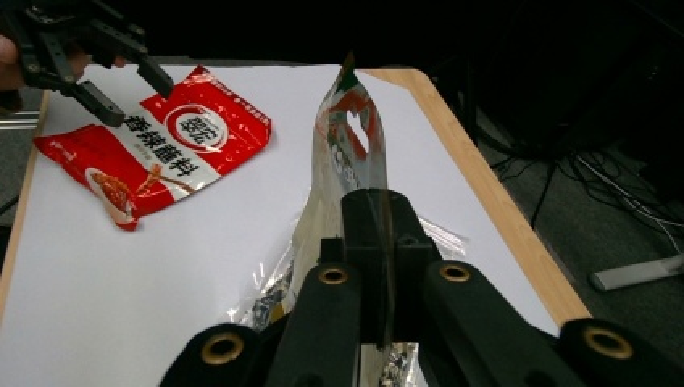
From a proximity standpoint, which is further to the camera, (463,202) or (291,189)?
(463,202)

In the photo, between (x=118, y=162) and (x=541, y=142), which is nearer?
(x=118, y=162)

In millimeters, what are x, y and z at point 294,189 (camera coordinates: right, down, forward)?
(-56, -5, 420)

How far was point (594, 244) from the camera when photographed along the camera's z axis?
4.636 feet

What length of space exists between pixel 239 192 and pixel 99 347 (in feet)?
0.624

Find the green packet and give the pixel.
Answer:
(347, 134)

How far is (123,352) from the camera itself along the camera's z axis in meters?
0.285

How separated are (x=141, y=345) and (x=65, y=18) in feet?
0.955

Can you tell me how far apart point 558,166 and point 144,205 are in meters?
1.802

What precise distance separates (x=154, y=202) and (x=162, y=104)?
0.516ft

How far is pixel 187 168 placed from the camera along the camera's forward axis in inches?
15.61

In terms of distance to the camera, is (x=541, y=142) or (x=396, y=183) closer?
(x=396, y=183)

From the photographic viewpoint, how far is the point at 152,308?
30.9 cm

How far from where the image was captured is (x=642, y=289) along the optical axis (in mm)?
1323

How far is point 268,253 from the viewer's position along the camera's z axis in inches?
14.29

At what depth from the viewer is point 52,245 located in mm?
323

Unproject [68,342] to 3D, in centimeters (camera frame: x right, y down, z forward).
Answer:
(-22.1, 12.1, 28.1)

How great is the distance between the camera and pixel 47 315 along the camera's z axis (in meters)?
0.290
